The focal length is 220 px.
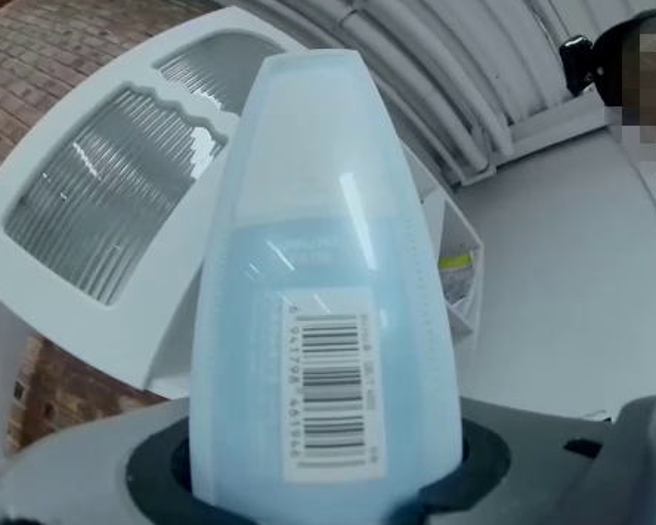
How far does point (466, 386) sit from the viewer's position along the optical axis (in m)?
0.512

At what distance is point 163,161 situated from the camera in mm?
215

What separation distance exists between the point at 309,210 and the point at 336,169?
0.079ft

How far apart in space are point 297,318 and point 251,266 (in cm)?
2.5

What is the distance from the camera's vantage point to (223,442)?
53 mm

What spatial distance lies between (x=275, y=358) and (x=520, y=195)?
4.952 ft

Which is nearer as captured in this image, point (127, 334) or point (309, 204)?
point (309, 204)

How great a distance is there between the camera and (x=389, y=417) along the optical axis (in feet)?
0.189

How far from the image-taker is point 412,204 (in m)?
0.086

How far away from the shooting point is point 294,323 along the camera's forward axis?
0.068 m

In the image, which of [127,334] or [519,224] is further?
[519,224]

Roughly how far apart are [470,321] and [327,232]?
2.260 feet

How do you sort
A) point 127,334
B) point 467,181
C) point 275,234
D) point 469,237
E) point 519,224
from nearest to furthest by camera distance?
point 275,234
point 127,334
point 469,237
point 519,224
point 467,181

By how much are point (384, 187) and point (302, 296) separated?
0.182 feet

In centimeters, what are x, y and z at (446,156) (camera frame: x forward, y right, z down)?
(110.5, 65.6, -59.4)

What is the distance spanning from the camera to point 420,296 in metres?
0.072

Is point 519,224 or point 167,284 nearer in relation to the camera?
point 167,284

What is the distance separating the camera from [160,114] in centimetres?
22.0

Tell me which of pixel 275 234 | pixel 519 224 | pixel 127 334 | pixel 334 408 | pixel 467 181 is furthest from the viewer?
pixel 467 181

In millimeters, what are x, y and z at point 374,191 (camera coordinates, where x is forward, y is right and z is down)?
(88, 19, -29)

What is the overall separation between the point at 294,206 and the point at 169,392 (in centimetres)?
24.3

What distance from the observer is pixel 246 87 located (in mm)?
298

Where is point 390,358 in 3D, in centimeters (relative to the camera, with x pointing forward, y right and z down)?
(6.4, 2.0, 3.0)
